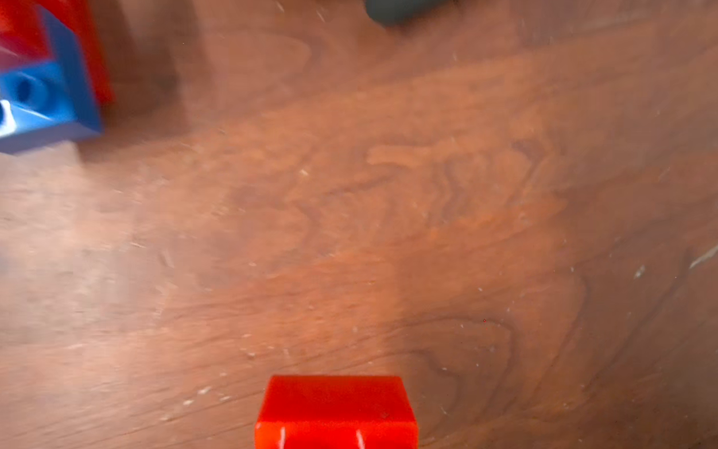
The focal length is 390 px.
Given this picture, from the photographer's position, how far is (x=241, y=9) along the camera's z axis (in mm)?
156

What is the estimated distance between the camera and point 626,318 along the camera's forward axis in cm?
18.2

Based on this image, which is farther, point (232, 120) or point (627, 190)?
point (627, 190)

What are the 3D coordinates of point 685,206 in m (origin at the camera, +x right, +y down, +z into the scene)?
(0.148, -0.006, 0.185)

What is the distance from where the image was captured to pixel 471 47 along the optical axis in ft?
0.56

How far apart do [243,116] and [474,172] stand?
98mm

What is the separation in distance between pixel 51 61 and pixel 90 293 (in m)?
0.08

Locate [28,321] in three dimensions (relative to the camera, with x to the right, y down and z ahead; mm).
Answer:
(-133, 37, 145)

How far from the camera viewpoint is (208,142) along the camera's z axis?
0.15 m

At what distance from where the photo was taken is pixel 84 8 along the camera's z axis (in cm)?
14.4

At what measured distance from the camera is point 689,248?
0.19m

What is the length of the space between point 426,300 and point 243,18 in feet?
0.42

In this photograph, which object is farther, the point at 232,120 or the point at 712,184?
the point at 712,184

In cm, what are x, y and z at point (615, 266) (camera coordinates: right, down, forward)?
(11.6, 1.9, 18.1)

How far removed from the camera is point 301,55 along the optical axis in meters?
0.16

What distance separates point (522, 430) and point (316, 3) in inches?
7.64

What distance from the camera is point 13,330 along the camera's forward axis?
5.67 inches

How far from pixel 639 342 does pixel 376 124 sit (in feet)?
0.51

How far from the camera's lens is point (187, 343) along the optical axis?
0.15 metres

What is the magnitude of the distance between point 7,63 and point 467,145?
0.16m

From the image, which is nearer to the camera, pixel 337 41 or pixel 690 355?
pixel 337 41
